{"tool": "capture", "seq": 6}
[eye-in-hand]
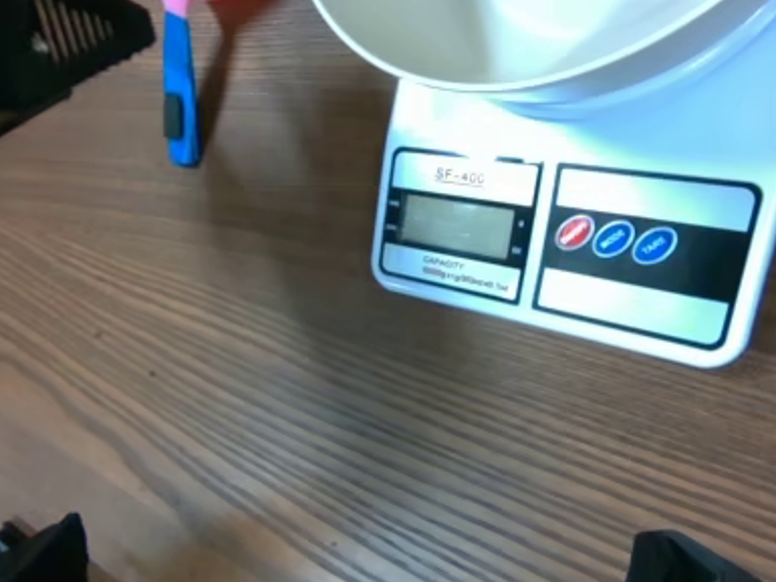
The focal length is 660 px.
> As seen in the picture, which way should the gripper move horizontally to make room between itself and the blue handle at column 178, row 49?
Right.
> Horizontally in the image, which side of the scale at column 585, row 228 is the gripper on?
Left.
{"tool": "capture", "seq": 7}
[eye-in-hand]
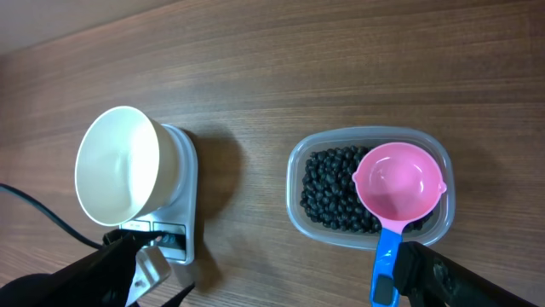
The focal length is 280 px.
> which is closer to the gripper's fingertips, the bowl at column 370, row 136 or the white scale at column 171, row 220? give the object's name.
The bowl.
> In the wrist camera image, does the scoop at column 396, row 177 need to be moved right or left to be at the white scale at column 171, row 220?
Left.
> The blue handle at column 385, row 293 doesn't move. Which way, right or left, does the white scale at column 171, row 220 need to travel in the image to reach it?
Right.
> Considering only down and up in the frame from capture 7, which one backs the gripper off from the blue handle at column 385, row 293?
Up.
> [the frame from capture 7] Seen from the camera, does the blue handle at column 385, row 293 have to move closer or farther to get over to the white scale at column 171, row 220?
Farther.
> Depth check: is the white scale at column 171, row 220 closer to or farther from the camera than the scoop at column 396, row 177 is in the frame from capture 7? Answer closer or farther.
Farther.
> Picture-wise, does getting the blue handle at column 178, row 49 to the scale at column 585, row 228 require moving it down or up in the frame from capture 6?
Down.
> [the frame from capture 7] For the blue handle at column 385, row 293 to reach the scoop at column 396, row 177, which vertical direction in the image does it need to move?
Up.
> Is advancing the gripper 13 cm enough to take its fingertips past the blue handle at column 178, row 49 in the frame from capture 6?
No.
